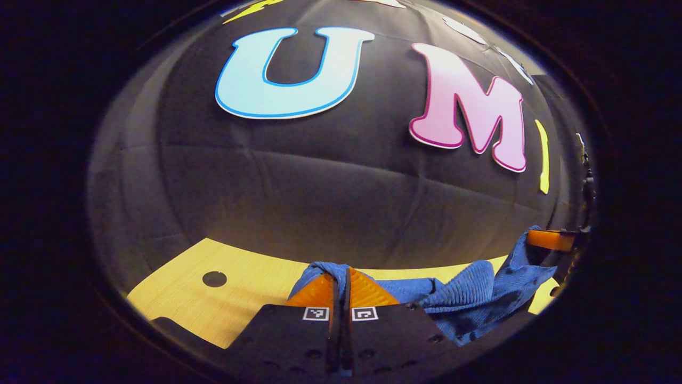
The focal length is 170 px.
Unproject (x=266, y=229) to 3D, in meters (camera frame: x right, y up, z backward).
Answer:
(-0.140, -0.072, -0.300)

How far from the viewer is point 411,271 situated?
0.341 meters

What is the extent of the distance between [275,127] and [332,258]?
0.293 m

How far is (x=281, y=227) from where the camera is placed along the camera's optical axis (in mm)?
296

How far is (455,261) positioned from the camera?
0.354m

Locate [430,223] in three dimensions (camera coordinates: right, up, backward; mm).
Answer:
(179, -60, -296)

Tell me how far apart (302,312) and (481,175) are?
1.274 feet

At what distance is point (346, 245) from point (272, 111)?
29.5 cm

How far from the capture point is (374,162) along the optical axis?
0.258 m

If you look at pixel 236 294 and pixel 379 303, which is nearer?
pixel 379 303

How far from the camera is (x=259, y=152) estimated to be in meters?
0.249

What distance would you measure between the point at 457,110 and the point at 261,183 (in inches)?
15.14

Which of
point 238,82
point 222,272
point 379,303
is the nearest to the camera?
point 379,303

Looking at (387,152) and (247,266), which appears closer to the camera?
(387,152)

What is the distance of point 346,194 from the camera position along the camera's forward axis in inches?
10.80

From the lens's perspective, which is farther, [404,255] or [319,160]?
[404,255]

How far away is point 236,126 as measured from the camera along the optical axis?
0.231 metres

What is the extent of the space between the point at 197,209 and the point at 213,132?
206mm

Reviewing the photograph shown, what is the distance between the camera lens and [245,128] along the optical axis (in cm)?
23.2

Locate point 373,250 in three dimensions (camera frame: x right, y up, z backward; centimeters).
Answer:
(6.7, -12.1, -31.5)

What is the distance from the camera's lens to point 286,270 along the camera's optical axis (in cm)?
31.2

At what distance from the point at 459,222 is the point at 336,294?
337 millimetres

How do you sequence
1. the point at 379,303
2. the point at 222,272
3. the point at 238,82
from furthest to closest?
the point at 222,272 → the point at 238,82 → the point at 379,303
